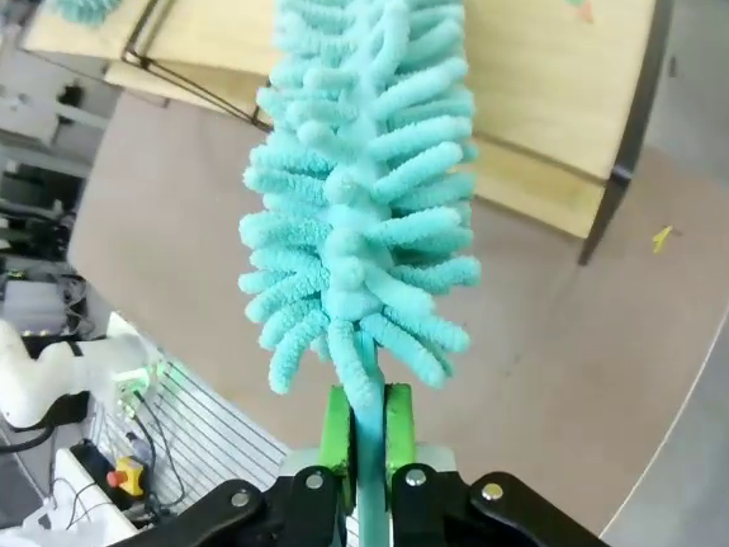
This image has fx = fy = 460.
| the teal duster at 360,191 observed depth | 0.116 m. |
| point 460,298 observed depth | 0.569 m. |
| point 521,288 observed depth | 0.538 m. |
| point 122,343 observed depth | 0.964 m. |
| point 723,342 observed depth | 1.094 m. |
